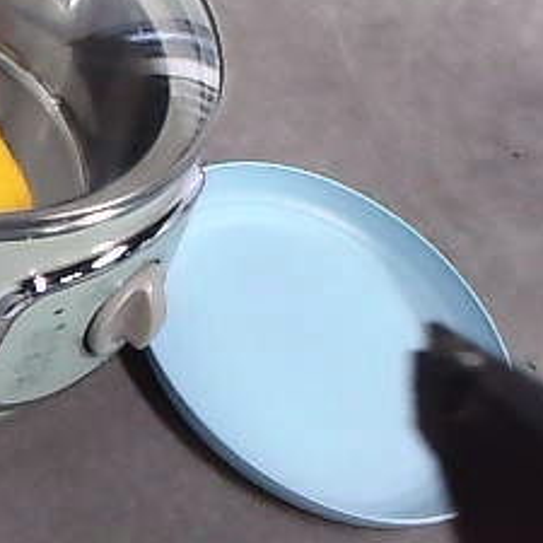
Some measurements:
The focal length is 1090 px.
If the hand sits mid-frame, which side of it, left or right, has more room to spare because of the knob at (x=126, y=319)?
right
In a right-to-left scan of the image, is the knob met before or after the midpoint?
after
